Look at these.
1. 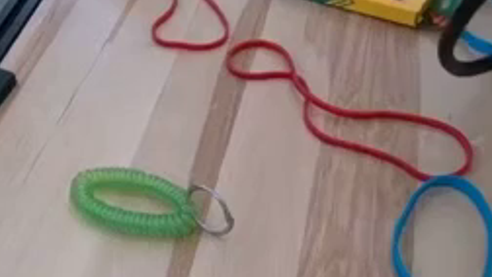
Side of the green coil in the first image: left.
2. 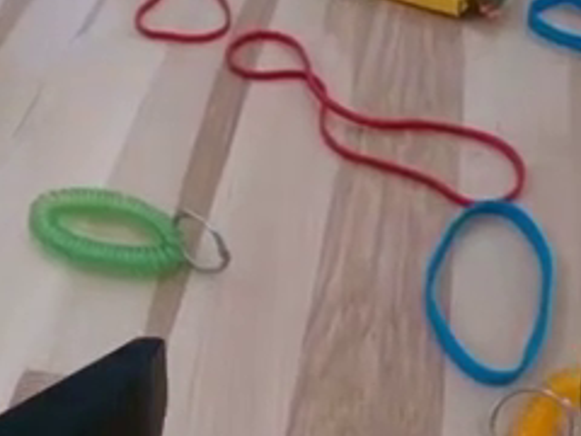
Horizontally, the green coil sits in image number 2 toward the left.
